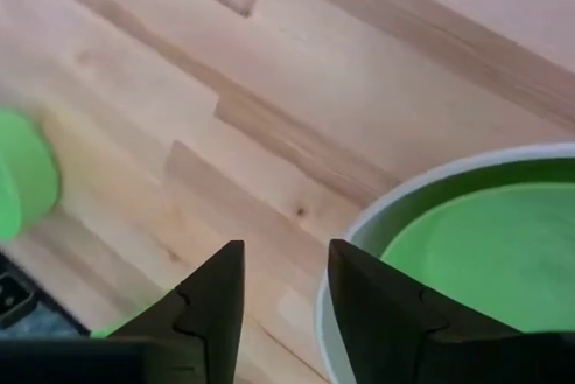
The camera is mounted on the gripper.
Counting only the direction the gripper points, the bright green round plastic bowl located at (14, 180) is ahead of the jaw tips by 16.5 centimetres.
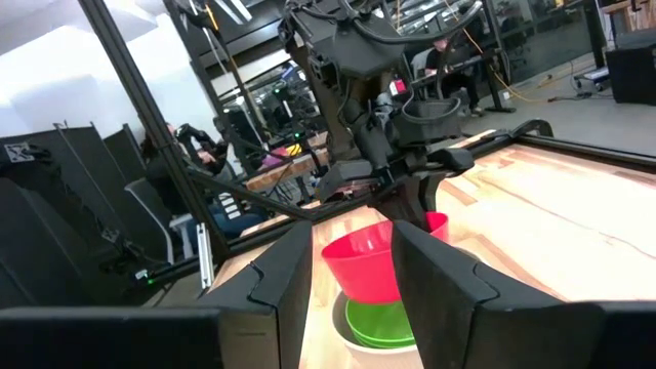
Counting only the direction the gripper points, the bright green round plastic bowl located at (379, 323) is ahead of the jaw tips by 13.0 centimetres.
